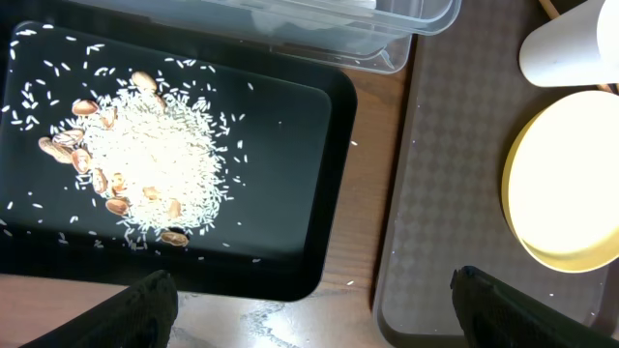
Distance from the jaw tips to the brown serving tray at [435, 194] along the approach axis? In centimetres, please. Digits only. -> 19.7
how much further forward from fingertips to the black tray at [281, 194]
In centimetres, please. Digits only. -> 17.2
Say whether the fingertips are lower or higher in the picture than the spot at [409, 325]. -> Higher.
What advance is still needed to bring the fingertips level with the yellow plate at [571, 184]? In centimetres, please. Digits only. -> 22.3
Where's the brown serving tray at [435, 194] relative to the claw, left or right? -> right
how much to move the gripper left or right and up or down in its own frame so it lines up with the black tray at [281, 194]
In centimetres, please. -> 2.6 left, 6.7 down
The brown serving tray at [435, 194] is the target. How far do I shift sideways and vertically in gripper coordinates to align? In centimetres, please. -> 12.1 right, 8.0 down
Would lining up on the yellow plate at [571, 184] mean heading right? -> Yes.
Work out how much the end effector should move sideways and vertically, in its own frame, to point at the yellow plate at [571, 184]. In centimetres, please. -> 27.6 right, 8.3 down
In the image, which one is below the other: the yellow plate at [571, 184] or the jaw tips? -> The jaw tips.
